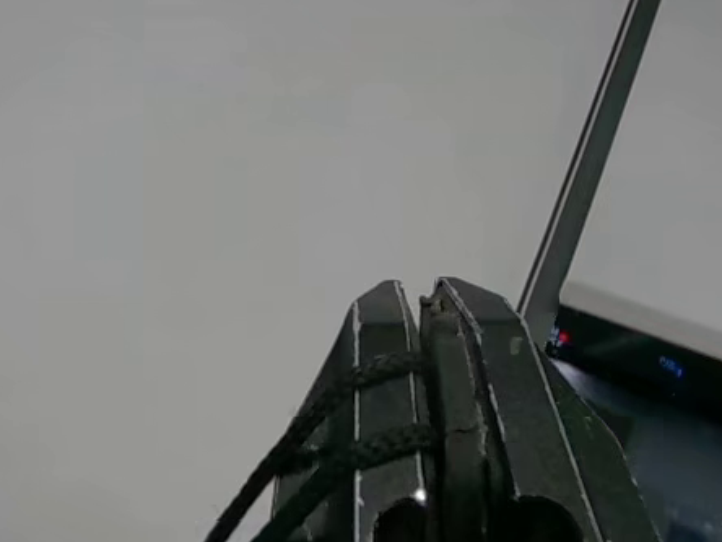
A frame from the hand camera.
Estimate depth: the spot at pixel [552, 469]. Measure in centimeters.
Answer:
6.2
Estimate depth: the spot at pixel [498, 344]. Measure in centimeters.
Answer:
7.7
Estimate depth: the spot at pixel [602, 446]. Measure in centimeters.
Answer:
6.7
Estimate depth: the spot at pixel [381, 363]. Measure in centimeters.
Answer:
7.3
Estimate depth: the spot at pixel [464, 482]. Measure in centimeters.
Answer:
6.4
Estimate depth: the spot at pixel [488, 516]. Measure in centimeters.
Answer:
6.4
